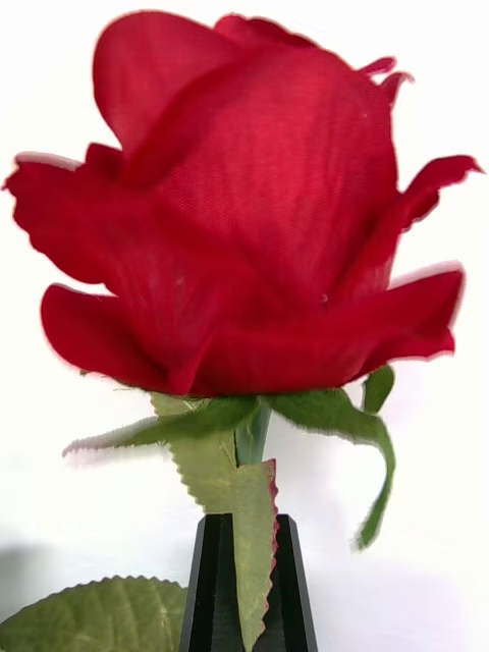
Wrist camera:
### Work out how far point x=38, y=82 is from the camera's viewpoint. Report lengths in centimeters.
about 13.9 cm

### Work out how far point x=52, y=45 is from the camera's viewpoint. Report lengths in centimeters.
about 13.8 cm

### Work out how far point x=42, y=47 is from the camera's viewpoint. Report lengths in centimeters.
about 13.8 cm

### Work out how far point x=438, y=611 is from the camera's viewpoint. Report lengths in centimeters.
about 13.3 cm

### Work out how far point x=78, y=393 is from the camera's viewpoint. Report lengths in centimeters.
about 14.2 cm

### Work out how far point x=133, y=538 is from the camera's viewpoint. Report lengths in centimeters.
about 14.2 cm

